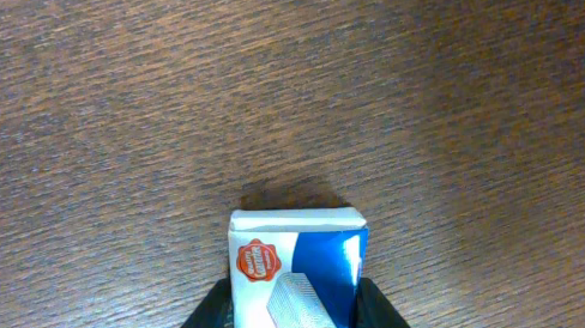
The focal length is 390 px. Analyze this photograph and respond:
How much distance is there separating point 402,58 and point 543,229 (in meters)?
0.06

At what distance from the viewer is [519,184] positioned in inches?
3.87

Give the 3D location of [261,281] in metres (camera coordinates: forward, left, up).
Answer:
(0.082, 0.006, -0.025)

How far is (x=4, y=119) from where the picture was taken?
0.09 metres

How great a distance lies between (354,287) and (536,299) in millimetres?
58

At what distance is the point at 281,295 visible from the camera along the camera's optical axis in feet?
0.27

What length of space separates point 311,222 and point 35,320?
7.8 cm

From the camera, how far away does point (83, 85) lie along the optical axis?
93 mm

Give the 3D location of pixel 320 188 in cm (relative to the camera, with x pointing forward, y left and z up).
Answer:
(9.7, -0.7, -0.6)

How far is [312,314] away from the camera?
3.18 inches

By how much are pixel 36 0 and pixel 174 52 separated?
0.109ft

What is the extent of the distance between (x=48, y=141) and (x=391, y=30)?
3.42 inches

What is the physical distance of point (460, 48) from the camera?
9.3 cm

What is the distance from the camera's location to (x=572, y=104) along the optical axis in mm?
95

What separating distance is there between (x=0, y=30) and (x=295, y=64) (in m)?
0.07

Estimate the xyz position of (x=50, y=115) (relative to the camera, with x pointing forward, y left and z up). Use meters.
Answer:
(0.094, 0.058, 0.012)

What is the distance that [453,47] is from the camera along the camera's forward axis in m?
0.09

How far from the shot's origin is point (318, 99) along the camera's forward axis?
0.309ft
